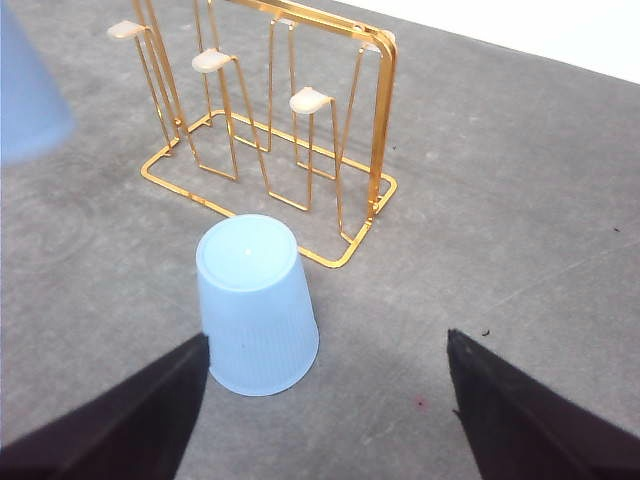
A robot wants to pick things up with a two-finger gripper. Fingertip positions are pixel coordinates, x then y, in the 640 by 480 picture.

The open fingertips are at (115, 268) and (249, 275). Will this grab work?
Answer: No

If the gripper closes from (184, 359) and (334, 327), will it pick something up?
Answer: No

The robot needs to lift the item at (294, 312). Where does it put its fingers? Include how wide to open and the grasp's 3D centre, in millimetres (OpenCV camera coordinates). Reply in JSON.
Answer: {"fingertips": [[181, 308], [321, 280]], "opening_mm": 84, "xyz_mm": [-45, 33, 270]}

